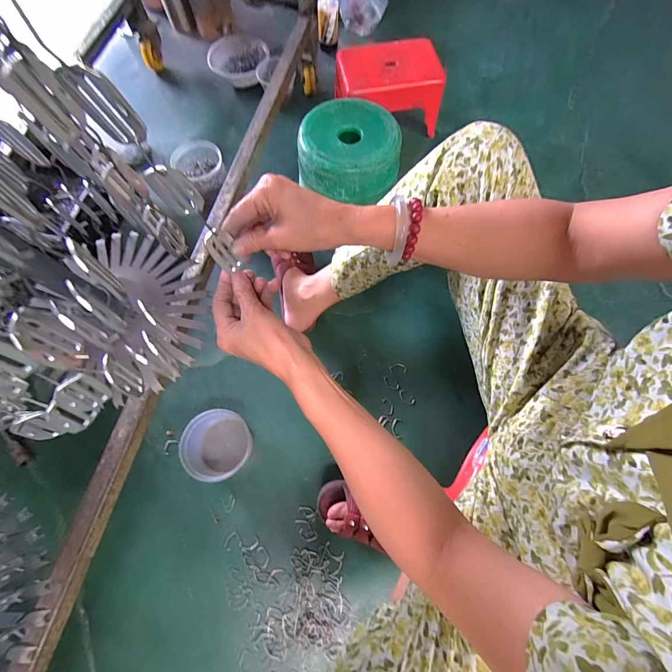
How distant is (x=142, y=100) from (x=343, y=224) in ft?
3.238

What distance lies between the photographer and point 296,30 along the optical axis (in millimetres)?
792

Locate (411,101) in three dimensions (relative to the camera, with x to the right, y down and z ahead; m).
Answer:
(0.180, -0.555, 0.775)

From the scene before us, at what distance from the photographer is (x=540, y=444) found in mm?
367

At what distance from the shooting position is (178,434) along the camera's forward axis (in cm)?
63.0

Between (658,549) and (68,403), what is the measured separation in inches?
15.19

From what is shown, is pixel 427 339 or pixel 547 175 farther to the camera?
pixel 547 175

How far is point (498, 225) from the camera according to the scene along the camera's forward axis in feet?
0.976

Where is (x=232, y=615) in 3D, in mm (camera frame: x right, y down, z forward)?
(-169, 457, 535)

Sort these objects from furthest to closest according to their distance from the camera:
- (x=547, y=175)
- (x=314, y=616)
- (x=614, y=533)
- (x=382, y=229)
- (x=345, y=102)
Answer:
1. (x=547, y=175)
2. (x=345, y=102)
3. (x=314, y=616)
4. (x=382, y=229)
5. (x=614, y=533)

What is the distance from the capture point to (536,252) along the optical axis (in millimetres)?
306

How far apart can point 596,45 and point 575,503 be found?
60.67 inches

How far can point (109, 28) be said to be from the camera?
2.644 ft

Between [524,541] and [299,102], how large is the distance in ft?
3.558

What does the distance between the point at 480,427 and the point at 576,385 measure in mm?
302

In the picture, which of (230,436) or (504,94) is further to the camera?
(504,94)

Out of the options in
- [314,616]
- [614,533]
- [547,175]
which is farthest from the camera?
[547,175]

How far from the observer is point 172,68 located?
951mm

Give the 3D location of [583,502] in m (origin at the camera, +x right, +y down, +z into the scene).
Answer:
(0.183, 0.123, 0.242)

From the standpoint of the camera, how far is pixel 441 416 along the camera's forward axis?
641 mm

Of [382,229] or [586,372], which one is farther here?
[586,372]

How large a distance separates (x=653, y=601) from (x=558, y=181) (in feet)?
3.392

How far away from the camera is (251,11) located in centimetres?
101.4
